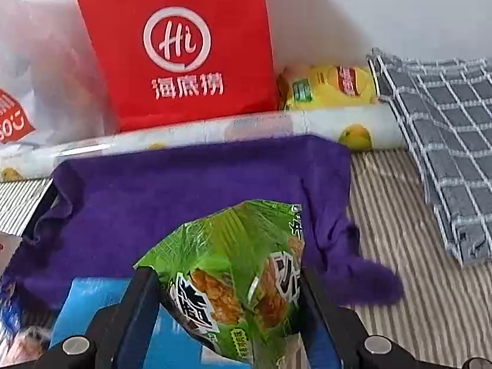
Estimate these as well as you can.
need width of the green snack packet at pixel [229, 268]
51 mm
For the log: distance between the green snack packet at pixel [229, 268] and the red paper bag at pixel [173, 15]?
371 mm
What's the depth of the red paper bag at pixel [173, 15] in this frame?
391 mm
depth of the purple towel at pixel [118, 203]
427 mm
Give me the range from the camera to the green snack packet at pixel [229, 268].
99 mm
